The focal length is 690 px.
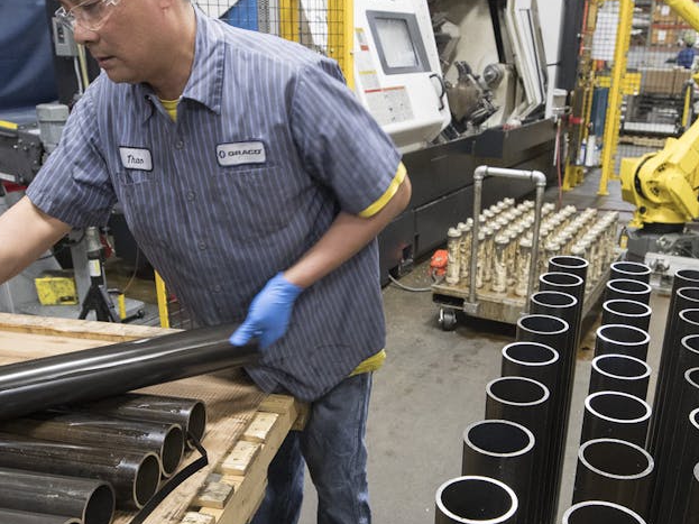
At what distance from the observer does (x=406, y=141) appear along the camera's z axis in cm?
434

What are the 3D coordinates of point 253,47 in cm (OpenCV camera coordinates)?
(-19, -43, 146)

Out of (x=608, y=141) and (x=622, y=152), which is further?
(x=622, y=152)

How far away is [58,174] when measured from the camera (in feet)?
5.26

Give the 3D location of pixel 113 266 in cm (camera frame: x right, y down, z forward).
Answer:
(-157, 5, 482)

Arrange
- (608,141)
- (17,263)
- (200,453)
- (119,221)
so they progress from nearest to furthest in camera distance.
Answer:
(200,453)
(17,263)
(119,221)
(608,141)

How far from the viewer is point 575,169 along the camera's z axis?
7.66 meters

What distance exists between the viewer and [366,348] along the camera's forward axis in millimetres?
1603

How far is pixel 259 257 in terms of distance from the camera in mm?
1494

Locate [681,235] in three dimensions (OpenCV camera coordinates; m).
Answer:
(2.55, -0.20, 5.09)

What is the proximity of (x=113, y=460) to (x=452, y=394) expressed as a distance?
2430mm

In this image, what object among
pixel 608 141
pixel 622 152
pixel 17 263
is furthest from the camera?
pixel 622 152

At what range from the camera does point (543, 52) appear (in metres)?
6.49

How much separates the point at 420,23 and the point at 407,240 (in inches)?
56.5

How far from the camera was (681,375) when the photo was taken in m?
1.30

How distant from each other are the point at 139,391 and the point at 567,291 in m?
1.01

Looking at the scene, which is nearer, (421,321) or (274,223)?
(274,223)

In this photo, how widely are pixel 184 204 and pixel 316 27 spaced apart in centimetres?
239

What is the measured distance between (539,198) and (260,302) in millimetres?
2283

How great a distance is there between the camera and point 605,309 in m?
1.63

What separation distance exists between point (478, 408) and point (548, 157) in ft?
14.7

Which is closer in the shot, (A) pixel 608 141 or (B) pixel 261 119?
(B) pixel 261 119

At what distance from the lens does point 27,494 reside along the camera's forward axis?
3.44ft
